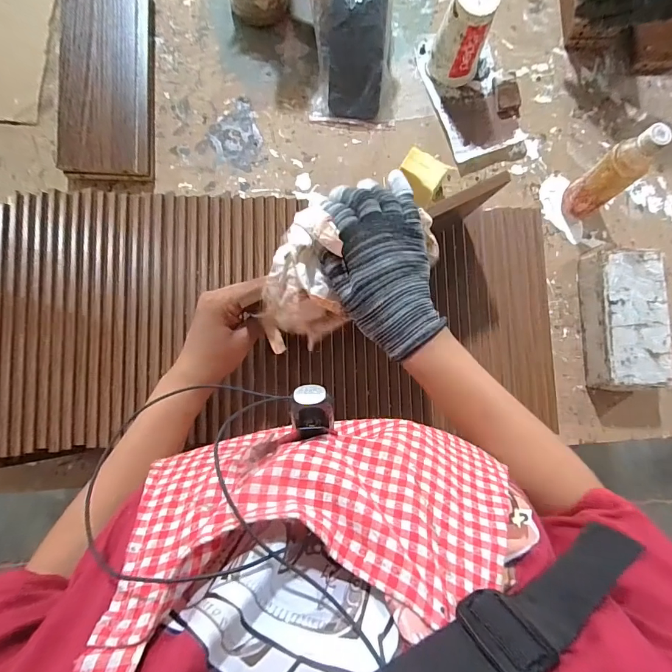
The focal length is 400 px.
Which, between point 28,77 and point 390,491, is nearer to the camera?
point 390,491

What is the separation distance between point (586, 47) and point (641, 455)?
142.9 centimetres

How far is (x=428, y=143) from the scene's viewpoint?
651 millimetres

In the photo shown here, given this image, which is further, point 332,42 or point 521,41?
point 521,41

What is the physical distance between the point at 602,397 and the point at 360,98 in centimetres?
60.8

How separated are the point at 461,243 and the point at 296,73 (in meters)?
0.408

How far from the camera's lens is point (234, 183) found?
2.048 feet

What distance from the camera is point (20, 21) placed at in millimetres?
626

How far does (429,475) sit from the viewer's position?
0.745ft

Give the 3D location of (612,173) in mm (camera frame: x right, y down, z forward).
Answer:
(383, -223, 531)

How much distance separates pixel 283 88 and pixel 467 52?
0.287 m

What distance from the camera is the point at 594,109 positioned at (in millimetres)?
665

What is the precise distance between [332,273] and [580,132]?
1.949ft

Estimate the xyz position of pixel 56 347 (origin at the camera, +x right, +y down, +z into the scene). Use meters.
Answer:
(-0.311, 0.014, 0.464)

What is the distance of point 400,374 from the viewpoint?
1.272 feet

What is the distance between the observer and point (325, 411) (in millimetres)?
242

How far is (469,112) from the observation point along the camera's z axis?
66.1 centimetres

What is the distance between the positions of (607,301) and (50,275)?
0.731 m

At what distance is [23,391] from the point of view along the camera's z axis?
451mm

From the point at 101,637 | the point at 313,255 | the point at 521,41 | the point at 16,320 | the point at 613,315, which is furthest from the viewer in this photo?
the point at 521,41

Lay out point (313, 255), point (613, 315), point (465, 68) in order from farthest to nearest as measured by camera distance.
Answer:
point (465, 68) → point (613, 315) → point (313, 255)

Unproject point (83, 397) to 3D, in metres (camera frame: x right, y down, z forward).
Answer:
(-0.279, 0.070, 0.457)
